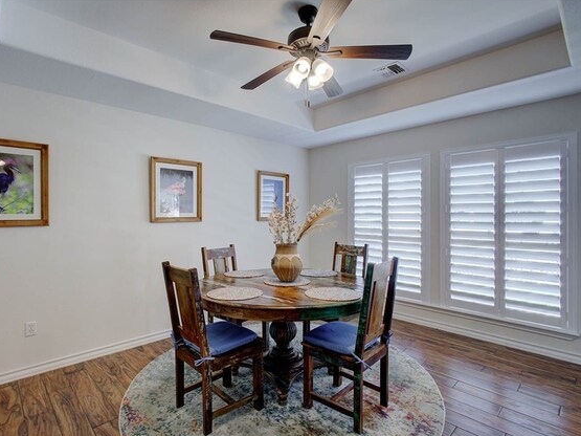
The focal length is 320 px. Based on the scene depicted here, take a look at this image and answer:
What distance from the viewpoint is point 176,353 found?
214 centimetres

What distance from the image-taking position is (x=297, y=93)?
12.1ft

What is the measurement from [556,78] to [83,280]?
4.42 m

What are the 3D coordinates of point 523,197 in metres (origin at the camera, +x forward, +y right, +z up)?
(3.23, 2.28, 0.20)

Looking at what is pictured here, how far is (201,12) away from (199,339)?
215 centimetres

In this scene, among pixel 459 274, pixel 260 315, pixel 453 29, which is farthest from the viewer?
pixel 459 274

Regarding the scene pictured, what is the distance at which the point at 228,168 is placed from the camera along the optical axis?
13.4 feet

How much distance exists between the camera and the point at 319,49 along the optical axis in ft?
6.95

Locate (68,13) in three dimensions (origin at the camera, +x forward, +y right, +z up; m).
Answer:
(2.18, -1.54, 1.42)

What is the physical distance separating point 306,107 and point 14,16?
2.85 metres

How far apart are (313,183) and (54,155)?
11.2 ft

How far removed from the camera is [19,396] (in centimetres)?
232

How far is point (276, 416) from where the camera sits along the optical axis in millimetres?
2120

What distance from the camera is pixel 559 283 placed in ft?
10.0

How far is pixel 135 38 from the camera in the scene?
8.22 feet

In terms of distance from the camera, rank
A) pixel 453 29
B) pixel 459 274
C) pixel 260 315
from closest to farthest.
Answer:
pixel 260 315, pixel 453 29, pixel 459 274

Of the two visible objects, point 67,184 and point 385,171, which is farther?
point 385,171

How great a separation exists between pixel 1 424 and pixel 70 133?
226 centimetres

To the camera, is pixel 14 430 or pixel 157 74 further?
pixel 157 74

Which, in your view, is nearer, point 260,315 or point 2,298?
point 260,315

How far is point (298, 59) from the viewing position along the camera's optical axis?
2069mm

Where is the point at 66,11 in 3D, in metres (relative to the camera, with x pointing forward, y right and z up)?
(2.16, -1.54, 1.42)

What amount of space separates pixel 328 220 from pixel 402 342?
206 cm
